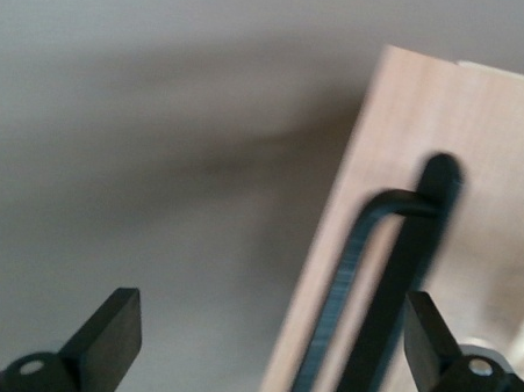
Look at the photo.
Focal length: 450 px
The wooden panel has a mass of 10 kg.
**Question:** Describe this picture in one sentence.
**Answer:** Two dark gripper fingers reach toward a tilted, pale wood-coloured panel with a black handle on it, against a plain grey surface.

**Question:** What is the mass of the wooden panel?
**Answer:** 10 kg

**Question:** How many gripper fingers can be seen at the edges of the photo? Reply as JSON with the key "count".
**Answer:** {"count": 2}

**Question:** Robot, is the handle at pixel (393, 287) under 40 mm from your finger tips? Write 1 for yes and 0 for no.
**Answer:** 0

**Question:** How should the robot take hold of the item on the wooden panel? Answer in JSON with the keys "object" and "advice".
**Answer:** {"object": "black handle", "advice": "Line the fingers up on either side of the raised bar, close them gently, and pull slowly without twisting."}

